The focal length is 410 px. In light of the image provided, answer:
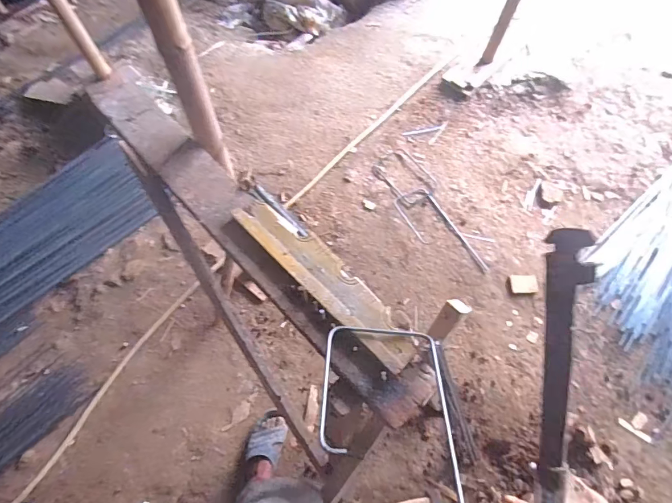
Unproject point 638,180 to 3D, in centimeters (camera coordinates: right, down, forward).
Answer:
(139.8, -33.1, 188.8)

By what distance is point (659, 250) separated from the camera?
1703 millimetres

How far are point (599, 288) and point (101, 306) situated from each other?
2023mm

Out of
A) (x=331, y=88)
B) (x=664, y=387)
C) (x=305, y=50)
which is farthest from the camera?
(x=305, y=50)

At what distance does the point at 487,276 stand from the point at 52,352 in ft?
5.896

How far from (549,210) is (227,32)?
6.949ft

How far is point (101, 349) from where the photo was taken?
1.722 m

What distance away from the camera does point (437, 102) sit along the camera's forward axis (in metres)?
2.024

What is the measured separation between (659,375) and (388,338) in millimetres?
1307

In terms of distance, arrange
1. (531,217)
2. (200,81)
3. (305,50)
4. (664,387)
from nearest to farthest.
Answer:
(200,81)
(664,387)
(531,217)
(305,50)

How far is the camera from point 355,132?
1963 millimetres

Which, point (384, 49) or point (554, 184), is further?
point (384, 49)

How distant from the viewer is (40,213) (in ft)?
6.531

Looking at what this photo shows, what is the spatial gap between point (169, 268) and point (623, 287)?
1.835 meters

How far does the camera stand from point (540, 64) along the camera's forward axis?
7.000ft

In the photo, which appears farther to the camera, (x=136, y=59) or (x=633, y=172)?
(x=136, y=59)

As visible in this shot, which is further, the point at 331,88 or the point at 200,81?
the point at 331,88

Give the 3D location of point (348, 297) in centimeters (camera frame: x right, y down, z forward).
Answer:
(2.4, 8.6, 75.2)

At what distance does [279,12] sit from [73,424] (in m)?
2.467

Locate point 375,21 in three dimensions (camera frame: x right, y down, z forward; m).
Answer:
(0.233, -1.373, 2.437)

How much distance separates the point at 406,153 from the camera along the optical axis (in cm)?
190.7

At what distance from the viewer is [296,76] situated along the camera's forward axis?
2.196 meters

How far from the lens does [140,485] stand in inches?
55.03
